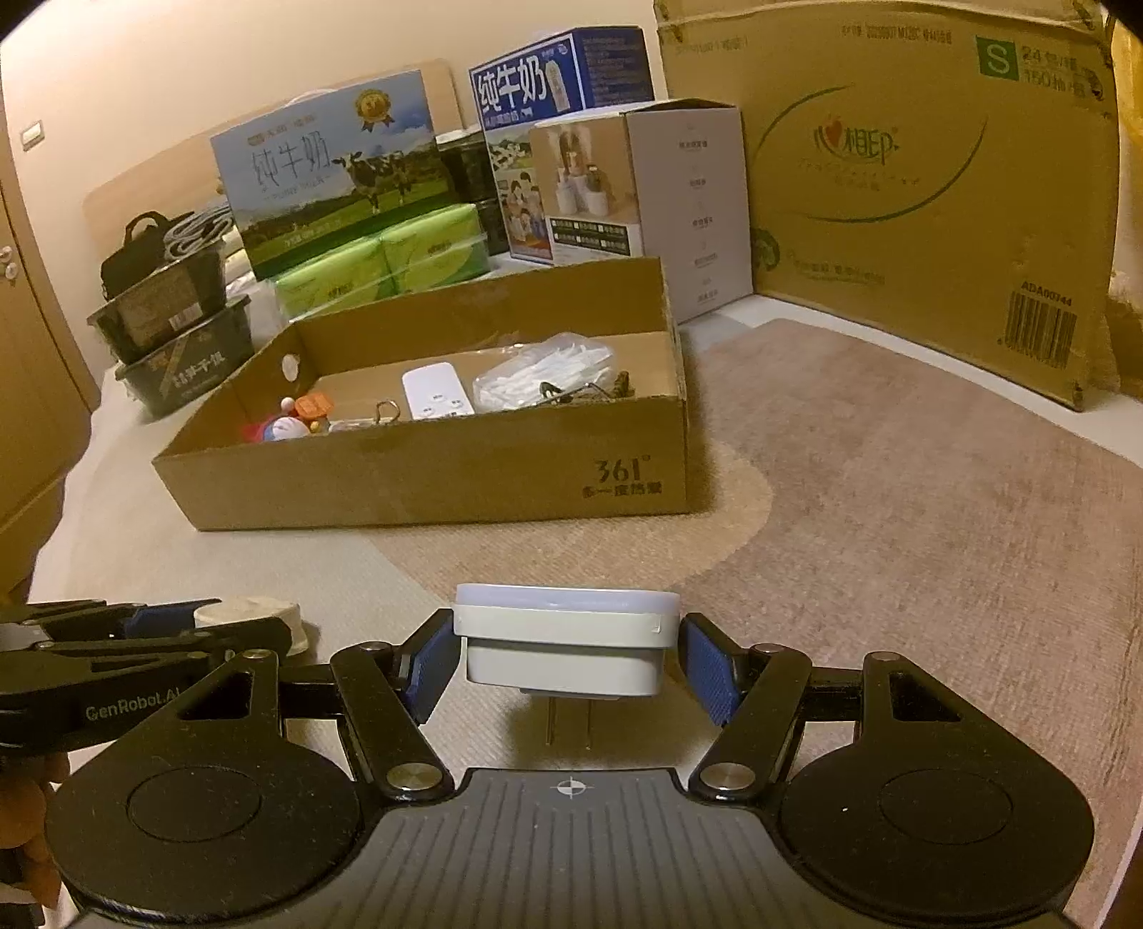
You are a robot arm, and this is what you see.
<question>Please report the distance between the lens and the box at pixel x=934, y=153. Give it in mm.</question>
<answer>243 millimeters</answer>
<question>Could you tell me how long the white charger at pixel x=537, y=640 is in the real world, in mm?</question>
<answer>49 millimeters</answer>
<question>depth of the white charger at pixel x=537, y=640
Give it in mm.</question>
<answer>121 millimeters</answer>
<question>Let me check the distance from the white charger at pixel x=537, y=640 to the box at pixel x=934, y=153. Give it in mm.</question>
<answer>388 millimeters</answer>
